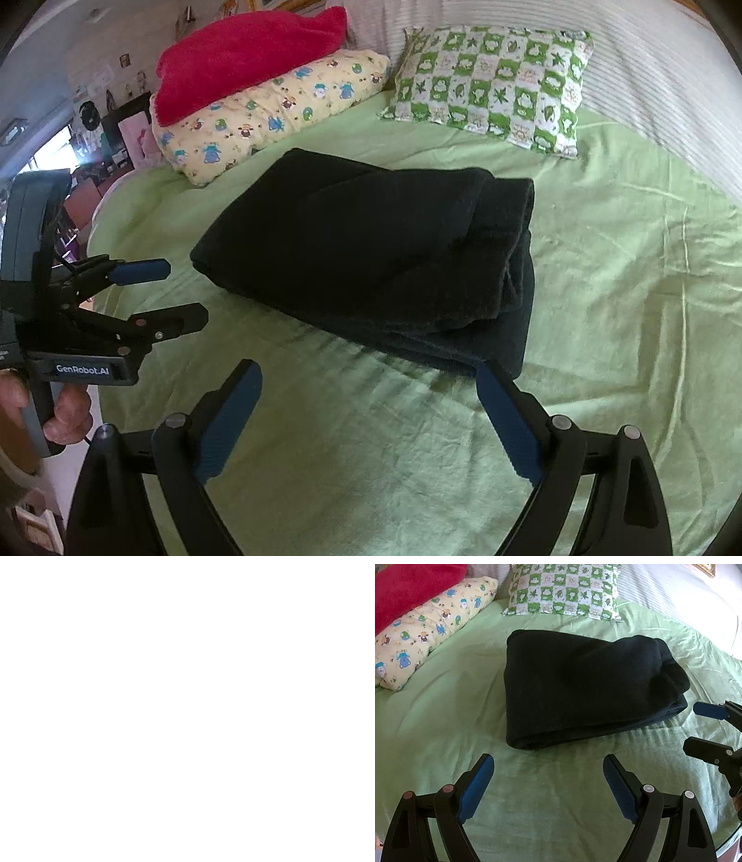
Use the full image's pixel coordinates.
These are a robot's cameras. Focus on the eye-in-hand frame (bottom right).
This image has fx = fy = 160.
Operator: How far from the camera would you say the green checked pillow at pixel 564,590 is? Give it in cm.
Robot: 34.5 centimetres.
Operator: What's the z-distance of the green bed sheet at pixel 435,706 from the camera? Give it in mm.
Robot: 180 millimetres.
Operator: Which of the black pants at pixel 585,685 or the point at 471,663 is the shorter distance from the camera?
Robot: The black pants at pixel 585,685.
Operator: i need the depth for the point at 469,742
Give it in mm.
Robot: 155 millimetres.
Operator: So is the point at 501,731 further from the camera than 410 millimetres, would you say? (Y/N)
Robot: N.
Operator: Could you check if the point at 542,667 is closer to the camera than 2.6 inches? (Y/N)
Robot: N.
